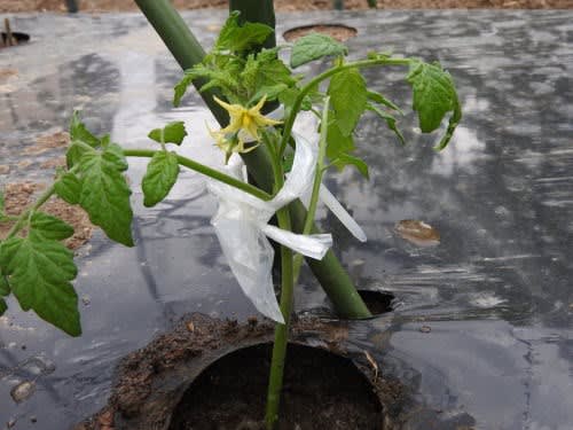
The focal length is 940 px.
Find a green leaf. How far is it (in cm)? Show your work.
Pixel: (107, 193)
Endpoints: (97, 151), (119, 242)
Size in pixels = sqrt((119 - 97)^2 + (242 - 151)^2) = 94 px
Physical size ≈ 4.2 cm
Depth = focal length * physical size / size in pixels = 940 * 4.2 / 94 = 42.0 cm
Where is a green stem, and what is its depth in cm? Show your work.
Pixel: (315, 186)
Endpoints: (295, 282), (329, 99)
Size in pixels = sqrt((329 - 295)^2 + (282 - 99)^2) = 186 px
Physical size ≈ 10.4 cm
Depth = focal length * physical size / size in pixels = 940 * 10.4 / 186 = 52.6 cm
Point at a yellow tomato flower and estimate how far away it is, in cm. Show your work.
Pixel: (245, 118)
Endpoints: (216, 101), (281, 123)
Size in pixels = sqrt((281 - 216)^2 + (123 - 101)^2) = 69 px
Physical size ≈ 3.2 cm
Depth = focal length * physical size / size in pixels = 940 * 3.2 / 69 = 43.6 cm
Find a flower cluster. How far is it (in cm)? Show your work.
Pixel: (241, 127)
Endpoints: (219, 147), (266, 98)
Size in pixels = sqrt((266 - 219)^2 + (147 - 98)^2) = 68 px
Physical size ≈ 3.2 cm
Depth = focal length * physical size / size in pixels = 940 * 3.2 / 68 = 44.2 cm
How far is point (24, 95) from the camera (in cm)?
110.0
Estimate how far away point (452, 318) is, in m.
0.664
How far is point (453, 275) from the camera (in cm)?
71.3
